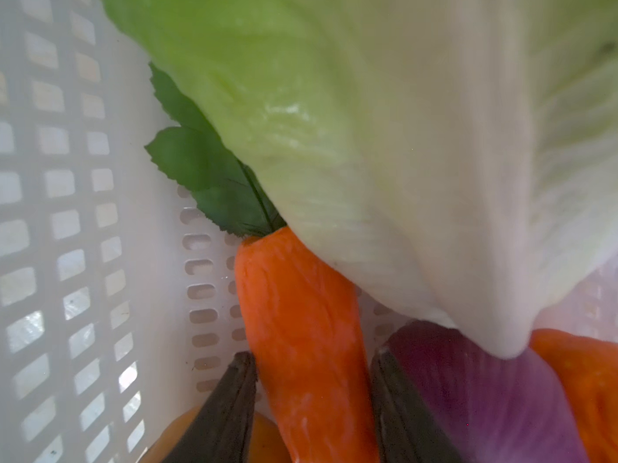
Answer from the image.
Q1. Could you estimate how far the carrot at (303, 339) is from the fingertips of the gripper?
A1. 2.1 centimetres

